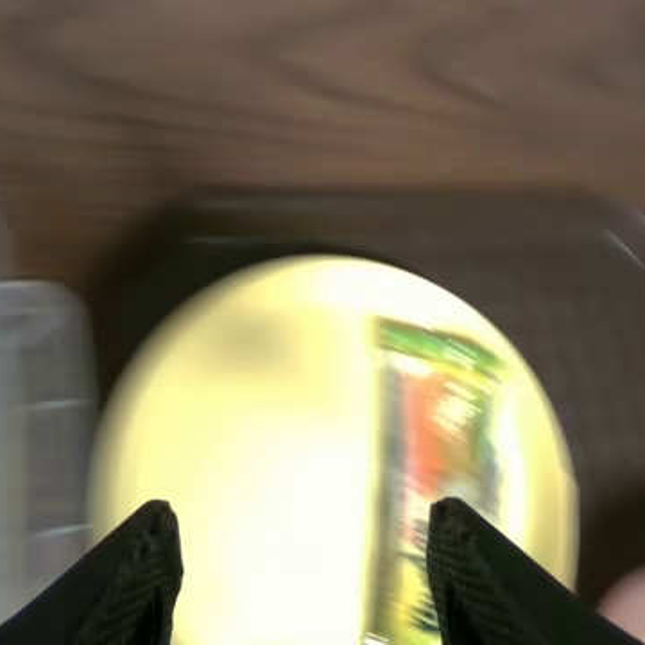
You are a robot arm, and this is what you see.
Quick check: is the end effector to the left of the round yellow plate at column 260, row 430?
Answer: No.
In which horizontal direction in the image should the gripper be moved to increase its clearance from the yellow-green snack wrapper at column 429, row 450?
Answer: left
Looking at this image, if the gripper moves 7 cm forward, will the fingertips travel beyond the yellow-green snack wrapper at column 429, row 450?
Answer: No.
